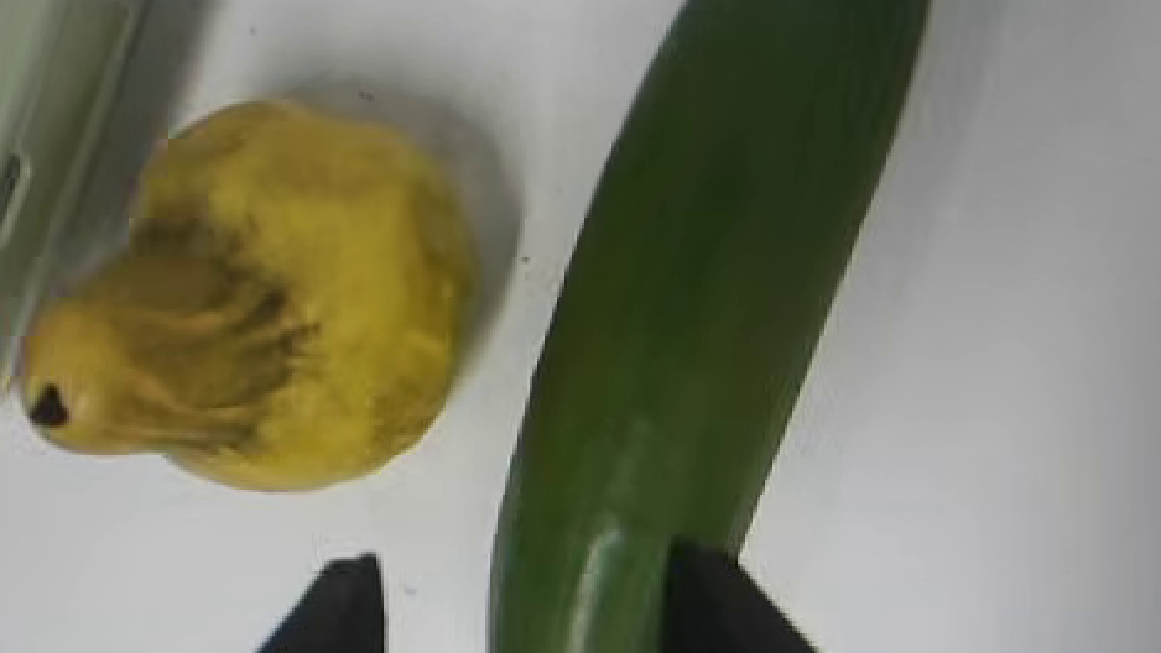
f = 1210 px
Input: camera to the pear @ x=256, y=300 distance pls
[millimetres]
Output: 199 mm.
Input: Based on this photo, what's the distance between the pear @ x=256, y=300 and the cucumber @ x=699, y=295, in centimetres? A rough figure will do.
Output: 7 cm.
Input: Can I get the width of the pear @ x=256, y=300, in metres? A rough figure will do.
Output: 0.06 m.
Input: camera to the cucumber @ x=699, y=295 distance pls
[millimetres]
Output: 210 mm.
